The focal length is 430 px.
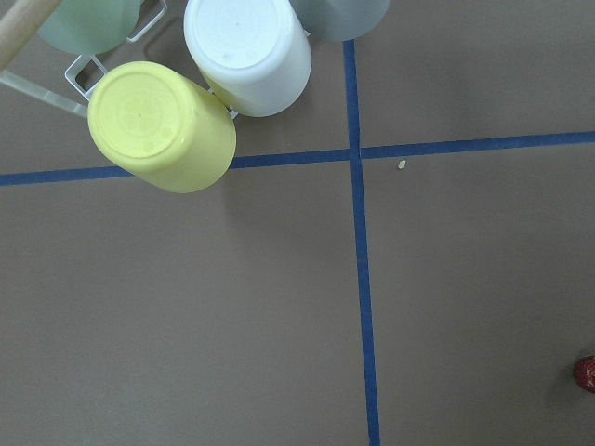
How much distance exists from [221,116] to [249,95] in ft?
0.101

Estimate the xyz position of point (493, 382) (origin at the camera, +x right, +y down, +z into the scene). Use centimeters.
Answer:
(17.0, 13.7, 37.6)

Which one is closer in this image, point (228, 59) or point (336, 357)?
point (228, 59)

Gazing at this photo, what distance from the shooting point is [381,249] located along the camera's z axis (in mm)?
376

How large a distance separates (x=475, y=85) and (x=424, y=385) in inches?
10.34

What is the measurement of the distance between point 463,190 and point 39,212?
375 millimetres

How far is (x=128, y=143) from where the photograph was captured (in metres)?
0.223

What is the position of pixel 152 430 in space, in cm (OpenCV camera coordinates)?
(-13.2, 18.5, 38.9)

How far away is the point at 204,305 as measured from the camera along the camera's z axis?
0.384 m

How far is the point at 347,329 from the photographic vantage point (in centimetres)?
38.0

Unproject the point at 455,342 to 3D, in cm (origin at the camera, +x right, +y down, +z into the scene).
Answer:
(13.7, 10.2, 37.6)

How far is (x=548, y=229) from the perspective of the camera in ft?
1.215

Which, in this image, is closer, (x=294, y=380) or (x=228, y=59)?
(x=228, y=59)

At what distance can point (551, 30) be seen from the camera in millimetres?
365

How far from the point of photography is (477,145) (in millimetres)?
370

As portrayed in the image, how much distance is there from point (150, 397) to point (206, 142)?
260mm

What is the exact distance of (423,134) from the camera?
0.372m

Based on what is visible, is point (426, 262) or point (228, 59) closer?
point (228, 59)

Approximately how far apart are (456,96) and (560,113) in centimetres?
8.9

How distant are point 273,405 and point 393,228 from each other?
19.0 cm

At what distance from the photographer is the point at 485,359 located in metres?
0.376
